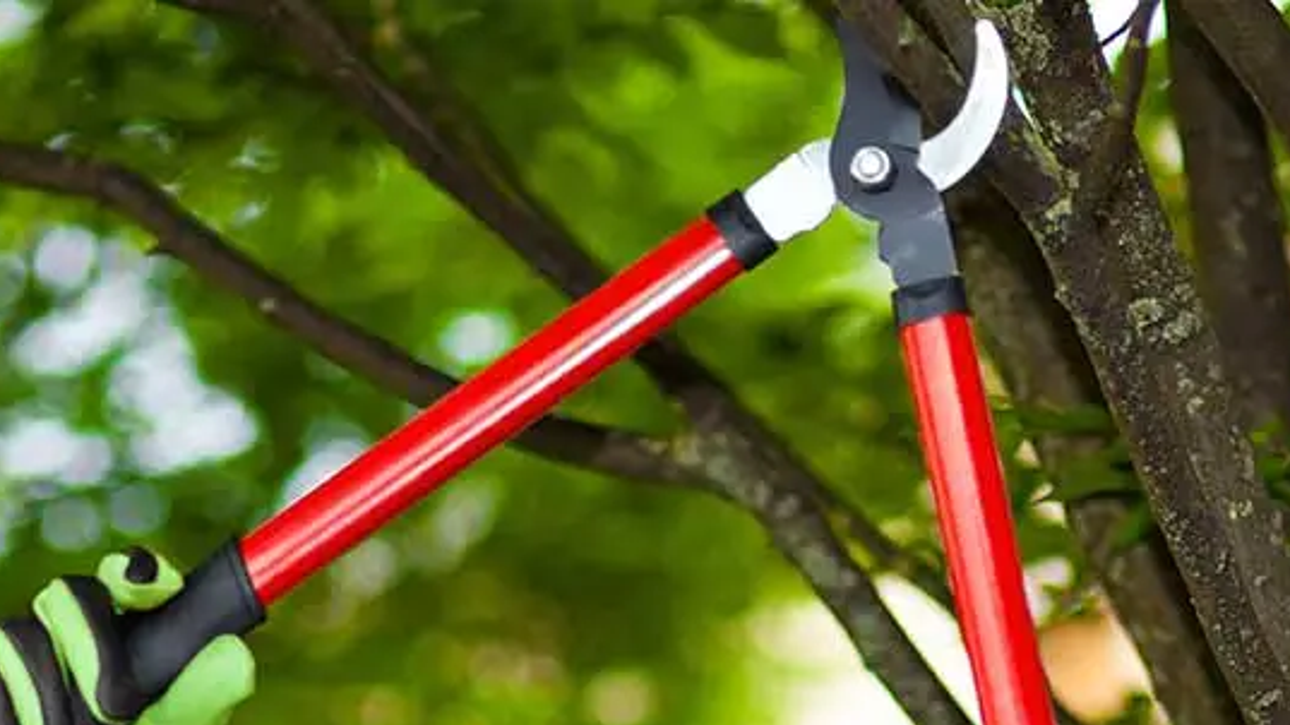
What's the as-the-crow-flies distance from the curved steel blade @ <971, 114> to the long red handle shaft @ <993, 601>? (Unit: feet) The distance is about 0.7 ft.
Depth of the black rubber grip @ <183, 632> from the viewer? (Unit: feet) The depth is 6.4 ft.
